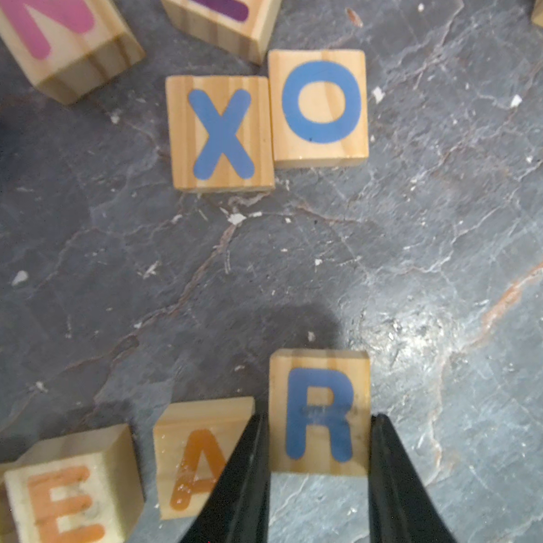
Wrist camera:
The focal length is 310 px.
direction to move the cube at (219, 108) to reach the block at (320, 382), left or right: right
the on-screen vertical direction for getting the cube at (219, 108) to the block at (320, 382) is down
